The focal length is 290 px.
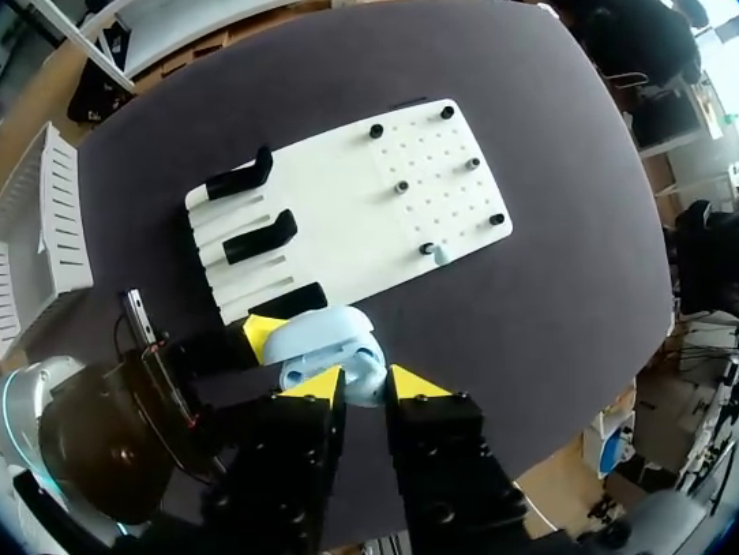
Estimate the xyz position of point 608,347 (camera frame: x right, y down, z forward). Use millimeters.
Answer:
(338, 103, 295)

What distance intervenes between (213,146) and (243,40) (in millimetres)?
159

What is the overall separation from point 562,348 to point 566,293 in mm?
67

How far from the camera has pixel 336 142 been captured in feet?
0.818

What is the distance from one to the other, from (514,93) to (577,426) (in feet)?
1.526

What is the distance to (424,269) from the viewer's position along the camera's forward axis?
0.261m

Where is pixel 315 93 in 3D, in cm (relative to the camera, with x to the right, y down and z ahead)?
(-5.7, -19.1, 25.3)

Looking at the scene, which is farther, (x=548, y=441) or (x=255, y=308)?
(x=548, y=441)

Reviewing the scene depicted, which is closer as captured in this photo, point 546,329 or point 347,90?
point 347,90

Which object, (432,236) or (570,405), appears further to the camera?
(570,405)

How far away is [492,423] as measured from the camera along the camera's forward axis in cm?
28.0

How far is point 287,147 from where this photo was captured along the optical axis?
245mm

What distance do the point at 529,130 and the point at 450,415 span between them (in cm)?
33.9

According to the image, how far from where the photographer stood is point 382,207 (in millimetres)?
255

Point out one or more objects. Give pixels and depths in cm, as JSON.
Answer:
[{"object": "open case", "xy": [325, 344], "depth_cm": 10.9}]

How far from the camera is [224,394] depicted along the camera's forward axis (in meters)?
0.251

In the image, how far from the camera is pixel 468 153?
0.262 metres

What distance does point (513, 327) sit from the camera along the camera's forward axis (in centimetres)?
27.8
